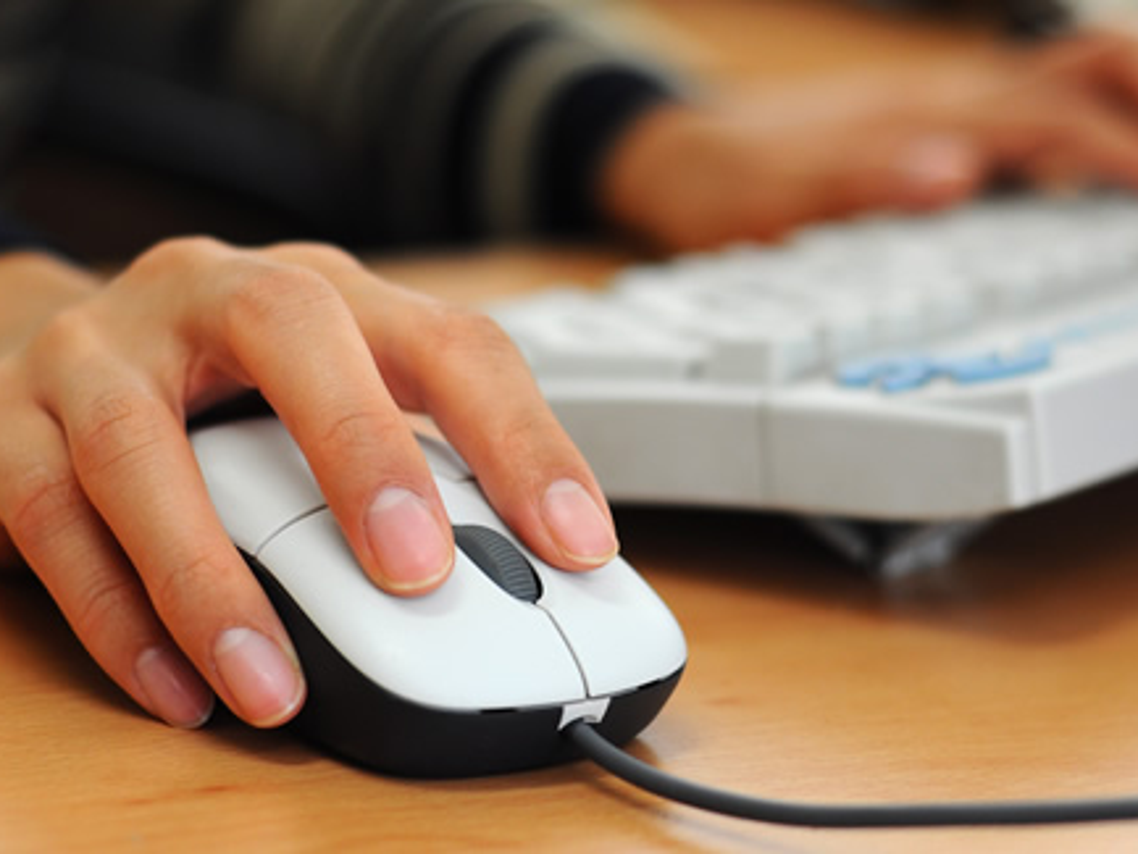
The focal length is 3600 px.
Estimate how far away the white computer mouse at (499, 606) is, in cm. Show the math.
Endpoints: (188, 436), (641, 732)
Actual span ~ 8.2 cm
Span in the image = sqrt((641 - 188)**2 + (732 - 436)**2) = 541 px
Distance from the camera = focal length * actual span / span in the image = 3600 * 8.2 / 541 = 54.6 cm
